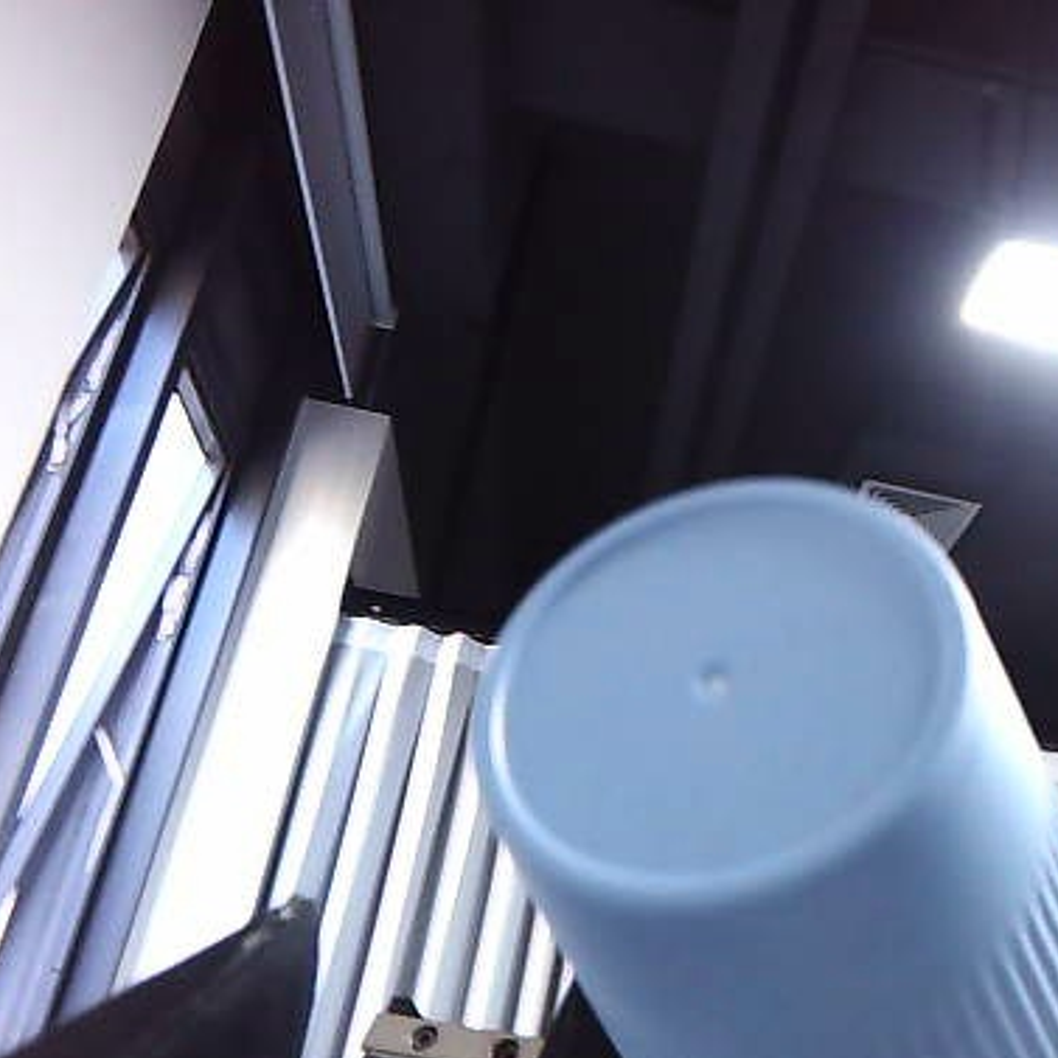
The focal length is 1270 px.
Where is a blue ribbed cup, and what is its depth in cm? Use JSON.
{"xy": [781, 815], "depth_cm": 13.2}
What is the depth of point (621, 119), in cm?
271.6
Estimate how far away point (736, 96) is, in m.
2.406
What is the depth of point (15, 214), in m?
1.384
